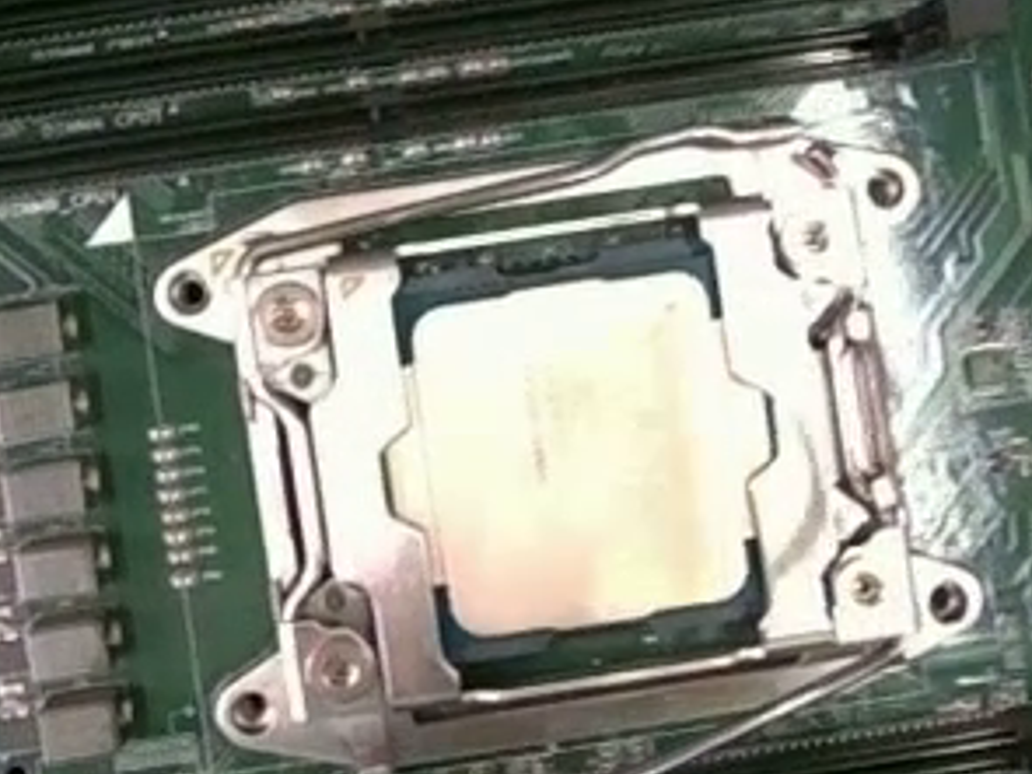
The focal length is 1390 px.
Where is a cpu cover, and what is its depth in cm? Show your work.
Location: (313, 443)
Opposite edges: (258, 496), (887, 399)
Apparent span = √((887 - 258)² + (496 - 399)²) = 636 px
True span ≈ 8.3 cm
Distance = focal length · true span / apparent span = 1390 · 8.3 / 636 = 18.1 cm
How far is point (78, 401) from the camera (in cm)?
18.0
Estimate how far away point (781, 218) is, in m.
0.182
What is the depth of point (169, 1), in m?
0.183
